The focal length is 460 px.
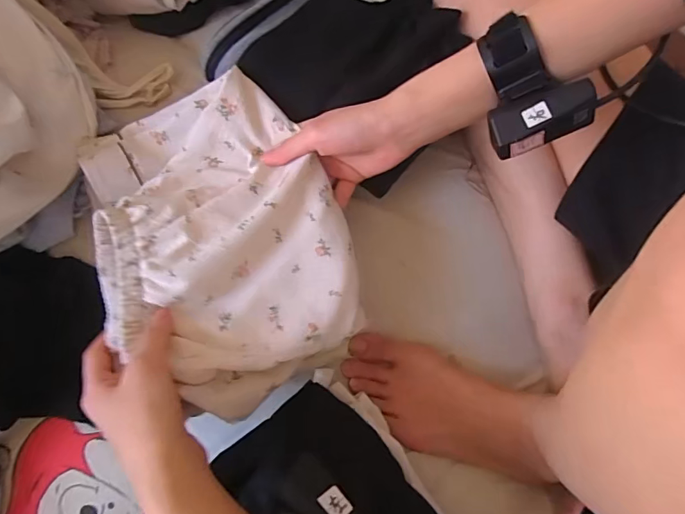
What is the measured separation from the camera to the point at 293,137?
0.381m

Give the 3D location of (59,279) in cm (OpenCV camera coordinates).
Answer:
(-25.1, 2.0, 41.1)

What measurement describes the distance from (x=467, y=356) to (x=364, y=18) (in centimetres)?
33.8

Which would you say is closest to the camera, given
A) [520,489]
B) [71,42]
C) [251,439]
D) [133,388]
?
[133,388]

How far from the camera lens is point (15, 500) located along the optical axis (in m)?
0.374

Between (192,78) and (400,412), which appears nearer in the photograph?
(400,412)

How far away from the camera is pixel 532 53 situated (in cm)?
32.0

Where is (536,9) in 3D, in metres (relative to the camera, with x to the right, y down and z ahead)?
(0.133, -0.169, 0.318)

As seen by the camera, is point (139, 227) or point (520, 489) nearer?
point (139, 227)

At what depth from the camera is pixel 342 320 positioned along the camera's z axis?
14.00 inches

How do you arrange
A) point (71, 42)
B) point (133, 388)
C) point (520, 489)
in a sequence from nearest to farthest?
point (133, 388) < point (520, 489) < point (71, 42)

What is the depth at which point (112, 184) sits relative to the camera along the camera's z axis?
0.406m

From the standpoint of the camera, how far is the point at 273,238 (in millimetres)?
374

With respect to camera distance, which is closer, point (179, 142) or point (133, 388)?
point (133, 388)

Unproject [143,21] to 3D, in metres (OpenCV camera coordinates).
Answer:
(-0.222, -0.263, 0.517)

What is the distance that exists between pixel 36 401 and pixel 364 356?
278 mm

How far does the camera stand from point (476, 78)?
340 millimetres

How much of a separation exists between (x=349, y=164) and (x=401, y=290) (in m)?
0.137

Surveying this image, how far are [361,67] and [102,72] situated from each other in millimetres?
284

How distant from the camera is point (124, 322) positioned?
0.330m

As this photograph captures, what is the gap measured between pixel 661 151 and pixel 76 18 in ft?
1.982

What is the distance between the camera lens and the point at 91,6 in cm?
51.1

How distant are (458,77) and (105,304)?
314mm
